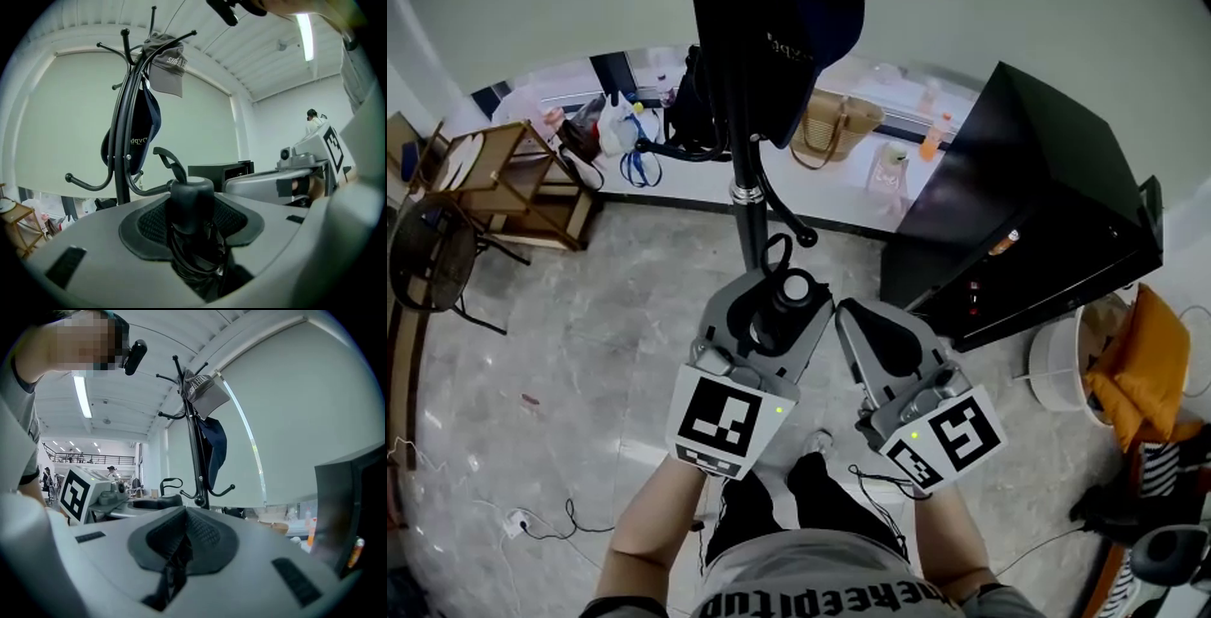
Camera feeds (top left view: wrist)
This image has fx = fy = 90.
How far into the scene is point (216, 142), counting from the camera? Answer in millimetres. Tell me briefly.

Measured from the camera, point (216, 142) is 1392 mm away.

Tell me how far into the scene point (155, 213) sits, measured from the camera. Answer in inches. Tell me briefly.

The camera is separated from point (155, 213) by 3.0 in.

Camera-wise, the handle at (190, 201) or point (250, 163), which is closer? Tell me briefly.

Of the handle at (190, 201) and point (250, 163), the shallower in depth is the handle at (190, 201).

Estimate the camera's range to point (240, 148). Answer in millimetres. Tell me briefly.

Looking through the camera, point (240, 148) is about 1732 mm away.

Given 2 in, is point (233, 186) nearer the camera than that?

No.

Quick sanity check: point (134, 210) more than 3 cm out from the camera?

Yes.

